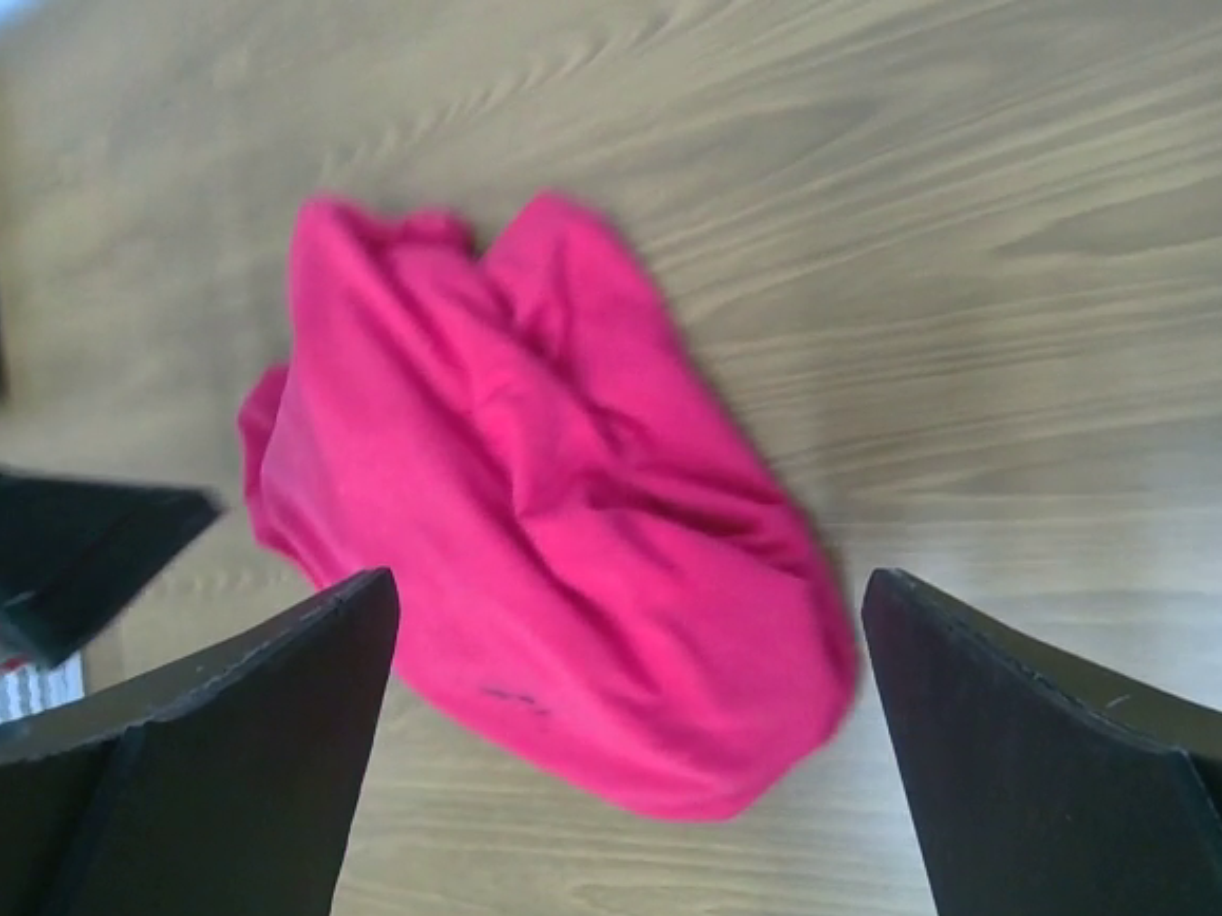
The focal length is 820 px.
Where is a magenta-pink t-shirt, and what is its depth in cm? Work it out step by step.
Location: (556, 518)
Edge pixels: (315, 201), (726, 817)
Size in the image = sqrt((726 - 315)^2 + (817 - 201)^2) = 741 px
Physical size: about 32.4 cm
Distance = focal length * physical size / size in the image = 820 * 32.4 / 741 = 35.9 cm
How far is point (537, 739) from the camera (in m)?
0.348
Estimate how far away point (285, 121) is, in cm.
44.0
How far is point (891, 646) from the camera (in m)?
0.136
